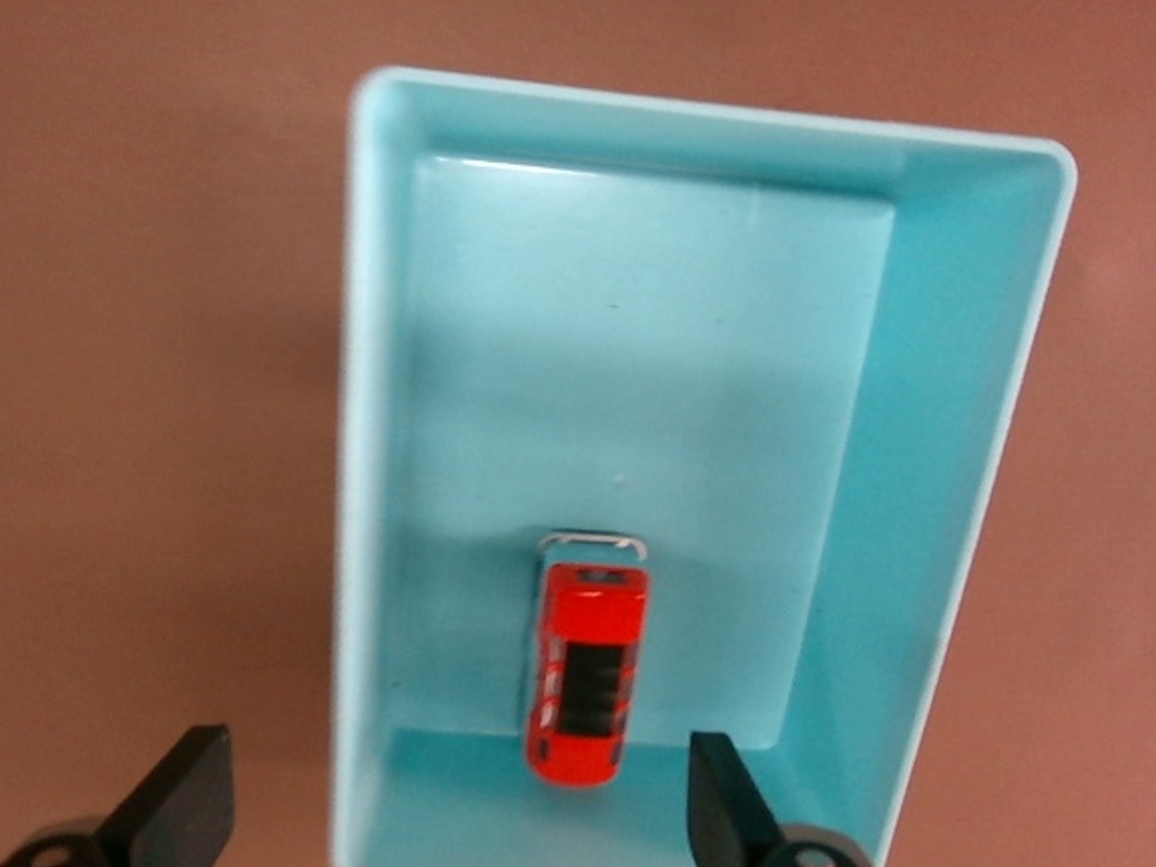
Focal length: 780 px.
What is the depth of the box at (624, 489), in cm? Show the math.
Real size ≈ 24.6 cm
Edges: (341, 474), (984, 510)
Apparent size = √((984 - 341)² + (510 - 474)²) = 644 px
Depth = focal length · real size / apparent size = 780 · 24.6 / 644 = 29.8 cm
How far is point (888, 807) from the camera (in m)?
0.329
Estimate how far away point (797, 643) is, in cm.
41.6
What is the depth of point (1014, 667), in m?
0.431
